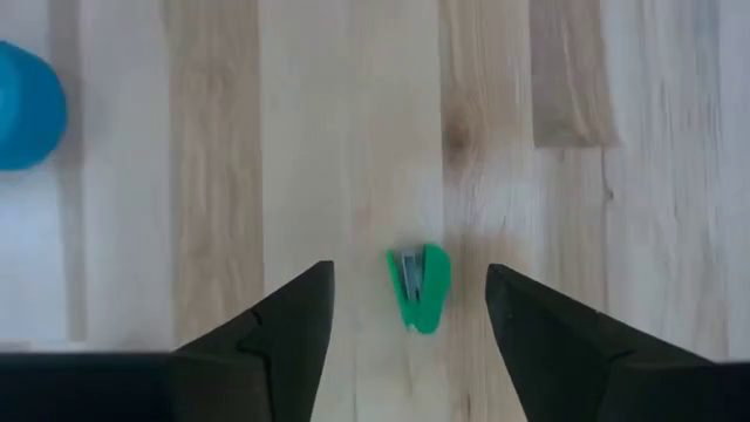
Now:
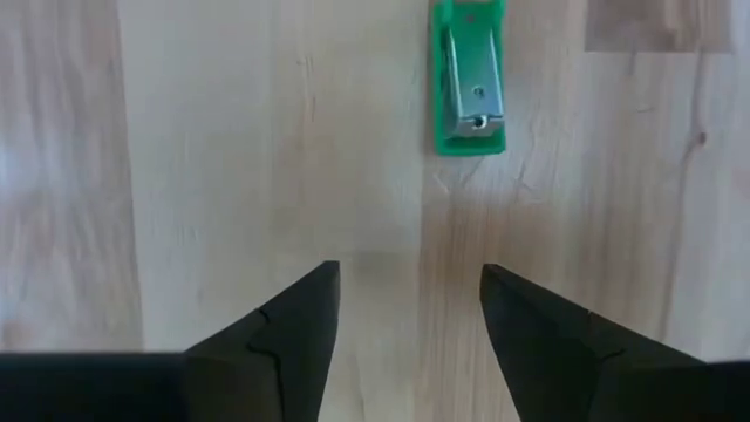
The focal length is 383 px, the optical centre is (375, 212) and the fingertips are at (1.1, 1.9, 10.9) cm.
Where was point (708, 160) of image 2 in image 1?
[618, 209]
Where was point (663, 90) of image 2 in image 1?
[584, 169]
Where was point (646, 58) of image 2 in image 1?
[570, 151]
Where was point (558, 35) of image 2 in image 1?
[519, 141]
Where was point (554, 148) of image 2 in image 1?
[523, 203]
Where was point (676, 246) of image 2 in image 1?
[606, 262]
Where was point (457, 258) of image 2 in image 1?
[468, 270]
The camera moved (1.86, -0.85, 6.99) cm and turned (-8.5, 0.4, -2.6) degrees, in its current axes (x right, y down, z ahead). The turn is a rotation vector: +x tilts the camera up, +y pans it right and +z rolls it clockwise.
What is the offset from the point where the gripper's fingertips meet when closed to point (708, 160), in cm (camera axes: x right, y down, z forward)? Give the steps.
Same point in image 1: (618, 209)
Lens distortion: small
With the camera's turn undone = (618, 209) rotated by (8.5, -0.4, 2.6) degrees = (618, 163)
Shift in x = 618 − 708 = -90 px
Pixels from centre = 618 − 375 = 243 px
Depth = (focal length × move right − pixels from centre × move ahead) / shift = (383 × 1.86 − 243 × 6.99) / (-90) = (712.38 − 1698.57) / (-90) = -986.19 / (-90) = 11.0 cm
Right of the camera = (x − centre x) × depth / focal length = (708 − 375) × 11.0 / 383 = 9.6 cm
Down from the camera = (y − centre y) × depth / focal length = (160 − 212) × 11.0 / 383 = -1.5 cm
Offset = (right, down, depth) − fingertips = (9.6, -1.5, 11.0) − (1.1, 1.9, 10.9) = (8.5, -3.4, 0.1) cm
Between the fingers? no
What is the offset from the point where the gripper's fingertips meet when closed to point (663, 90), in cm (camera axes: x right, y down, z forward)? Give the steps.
Same point in image 1: (584, 169)
Lens distortion: small
With the camera's turn undone = (584, 169) rotated by (8.5, -0.4, 2.6) degrees = (589, 120)
Shift in x = 589 − 663 = -74 px
Pixels from centre = 589 − 375 = 214 px
Depth = (focal length × move right − pixels from centre × move ahead) / shift = (383 × 1.86 − 214 × 6.99) / (-74) = (712.38 − 1495.86) / (-74) = -783.48 / (-74) = 10.6 cm
Right of the camera = (x − centre x) × depth / focal length = (663 − 375) × 10.6 / 383 = 8.0 cm
Down from the camera = (y − centre y) × depth / focal length = (90 − 212) × 10.6 / 383 = -3.4 cm
Offset = (right, down, depth) − fingertips = (8.0, -3.4, 10.6) − (1.1, 1.9, 10.9) = (6.9, -5.3, -0.3) cm
Between the fingers? no
